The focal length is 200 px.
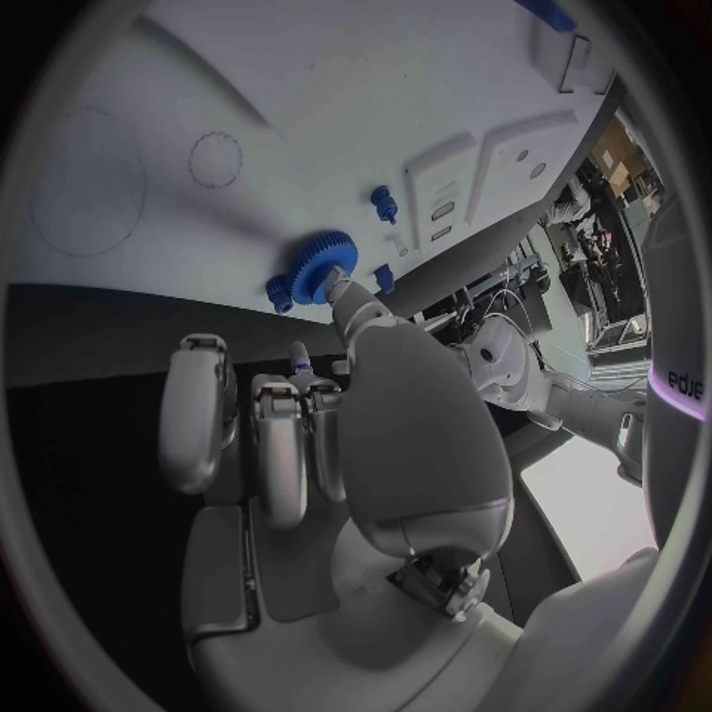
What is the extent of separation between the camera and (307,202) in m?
0.102

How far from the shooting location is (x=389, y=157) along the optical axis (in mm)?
93

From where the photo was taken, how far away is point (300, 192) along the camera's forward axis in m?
0.093

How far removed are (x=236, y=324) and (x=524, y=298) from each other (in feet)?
5.851

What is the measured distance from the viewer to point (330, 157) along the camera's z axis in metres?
0.081

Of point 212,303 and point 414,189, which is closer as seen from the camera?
point 414,189

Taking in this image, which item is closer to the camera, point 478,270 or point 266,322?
point 266,322

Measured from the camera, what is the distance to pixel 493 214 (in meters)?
0.187

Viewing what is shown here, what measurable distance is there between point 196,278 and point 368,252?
14.8 cm

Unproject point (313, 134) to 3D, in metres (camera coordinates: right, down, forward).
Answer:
(-0.016, -0.078, 0.066)

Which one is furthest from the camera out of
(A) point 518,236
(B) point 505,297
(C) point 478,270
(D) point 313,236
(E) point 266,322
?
(B) point 505,297

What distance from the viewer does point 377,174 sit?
10.2 cm

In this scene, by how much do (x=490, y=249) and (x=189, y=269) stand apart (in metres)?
0.478

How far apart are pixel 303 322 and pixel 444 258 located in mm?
234

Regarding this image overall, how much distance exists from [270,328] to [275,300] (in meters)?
0.101

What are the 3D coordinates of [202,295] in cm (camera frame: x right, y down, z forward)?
(-11.0, -3.5, 12.1)

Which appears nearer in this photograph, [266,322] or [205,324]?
[205,324]

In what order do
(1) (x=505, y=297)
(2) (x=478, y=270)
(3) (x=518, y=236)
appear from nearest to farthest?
(3) (x=518, y=236) < (2) (x=478, y=270) < (1) (x=505, y=297)

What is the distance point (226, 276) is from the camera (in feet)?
0.392

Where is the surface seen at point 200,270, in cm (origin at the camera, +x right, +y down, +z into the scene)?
(-9.5, -4.3, 10.1)

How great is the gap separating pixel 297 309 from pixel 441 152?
18.5 centimetres

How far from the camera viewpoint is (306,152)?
0.240 ft

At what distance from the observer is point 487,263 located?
16.64 inches
